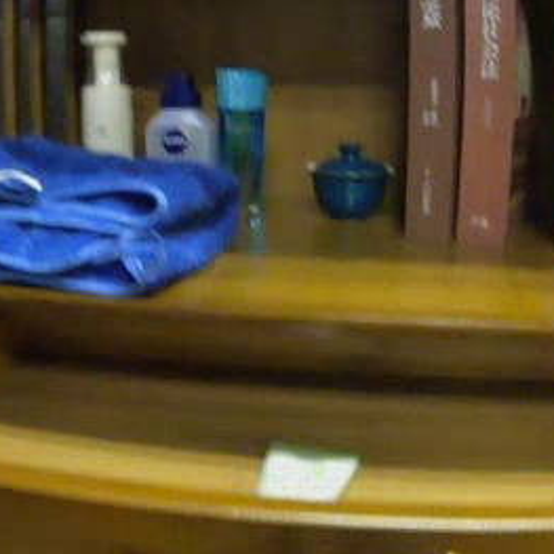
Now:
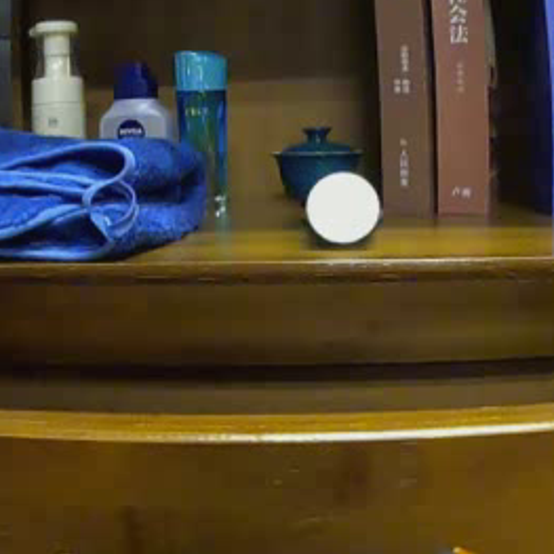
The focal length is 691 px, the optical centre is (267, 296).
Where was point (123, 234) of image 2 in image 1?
[153, 275]
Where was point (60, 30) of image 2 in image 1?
[109, 41]
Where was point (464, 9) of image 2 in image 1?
[497, 44]
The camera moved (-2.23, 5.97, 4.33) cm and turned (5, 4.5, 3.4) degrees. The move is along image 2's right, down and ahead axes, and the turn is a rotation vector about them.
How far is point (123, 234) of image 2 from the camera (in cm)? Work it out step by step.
Match in image 1: (153, 275)
Lens distortion: too large to triangulate
Estimated depth: about 33.8 cm
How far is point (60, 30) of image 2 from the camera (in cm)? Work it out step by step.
Match in image 1: (109, 41)
Lens distortion: too large to triangulate
Estimated depth: about 52.0 cm
